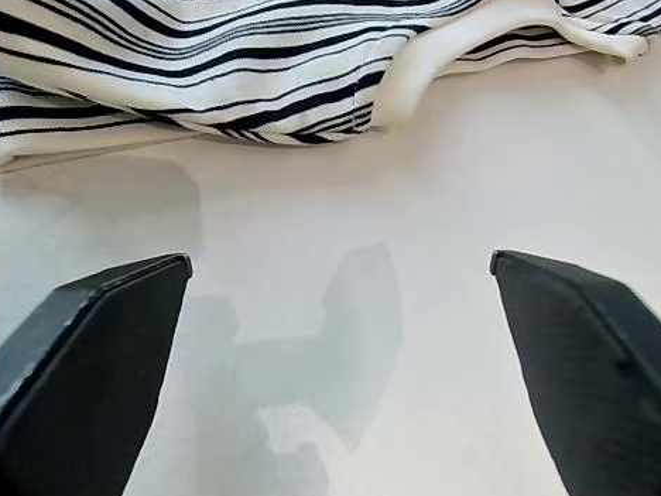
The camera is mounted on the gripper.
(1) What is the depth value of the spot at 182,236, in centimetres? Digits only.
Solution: 13.8
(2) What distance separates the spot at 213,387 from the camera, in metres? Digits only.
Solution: 0.128
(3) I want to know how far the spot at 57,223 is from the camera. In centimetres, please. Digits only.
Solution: 13.1
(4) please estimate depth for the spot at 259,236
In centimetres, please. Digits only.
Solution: 14.4
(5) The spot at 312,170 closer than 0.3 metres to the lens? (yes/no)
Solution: Yes.
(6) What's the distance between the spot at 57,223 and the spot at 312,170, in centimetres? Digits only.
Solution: 8.1
